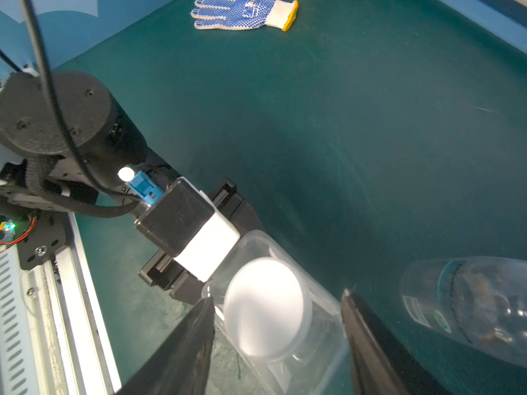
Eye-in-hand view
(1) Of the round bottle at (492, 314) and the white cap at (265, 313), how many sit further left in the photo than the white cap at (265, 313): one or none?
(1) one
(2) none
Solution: 2
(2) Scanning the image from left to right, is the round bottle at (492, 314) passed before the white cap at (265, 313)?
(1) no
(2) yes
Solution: 1
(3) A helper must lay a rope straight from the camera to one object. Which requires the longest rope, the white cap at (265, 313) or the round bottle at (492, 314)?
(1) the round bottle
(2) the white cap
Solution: 1
